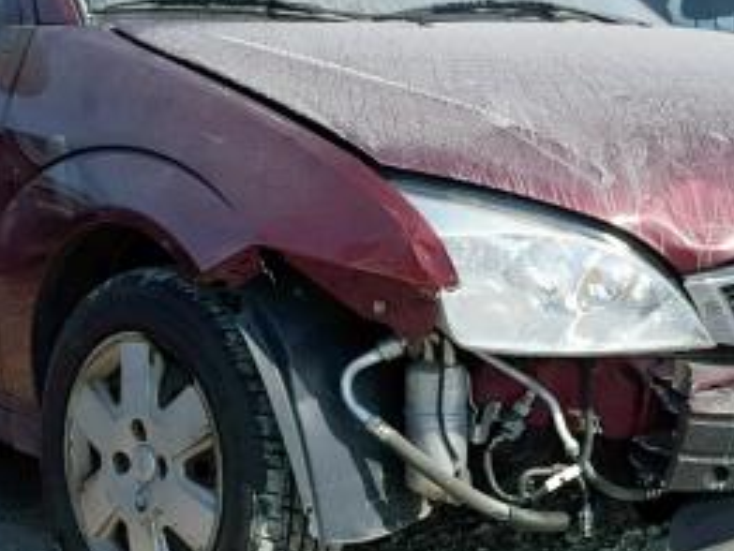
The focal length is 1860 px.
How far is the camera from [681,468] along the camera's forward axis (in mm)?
2924

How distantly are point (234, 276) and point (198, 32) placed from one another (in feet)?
2.21

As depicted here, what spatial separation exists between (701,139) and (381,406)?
0.72 meters

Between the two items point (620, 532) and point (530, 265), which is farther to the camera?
point (620, 532)

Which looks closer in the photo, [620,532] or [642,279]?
[642,279]

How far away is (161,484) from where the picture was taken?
11.0ft

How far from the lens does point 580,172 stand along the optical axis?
303 cm

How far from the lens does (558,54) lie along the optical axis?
12.0ft

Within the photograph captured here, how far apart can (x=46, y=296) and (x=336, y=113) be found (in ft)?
2.72

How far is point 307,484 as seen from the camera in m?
3.01

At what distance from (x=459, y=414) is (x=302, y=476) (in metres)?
0.28

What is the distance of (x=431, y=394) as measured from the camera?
9.77 ft

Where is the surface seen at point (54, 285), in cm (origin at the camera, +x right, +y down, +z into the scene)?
(-60, 2, 361)

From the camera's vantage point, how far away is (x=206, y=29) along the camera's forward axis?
3.62m

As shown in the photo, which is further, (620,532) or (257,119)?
(620,532)

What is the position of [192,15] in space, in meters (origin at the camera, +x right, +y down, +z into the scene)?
(-0.35, -0.52, 3.77)

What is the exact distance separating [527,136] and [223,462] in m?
0.75

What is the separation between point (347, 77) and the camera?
10.7ft

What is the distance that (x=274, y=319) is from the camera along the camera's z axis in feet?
10.2

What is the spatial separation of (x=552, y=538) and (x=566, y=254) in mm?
1229

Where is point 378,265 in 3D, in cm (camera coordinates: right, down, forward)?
(2, -2, 289)
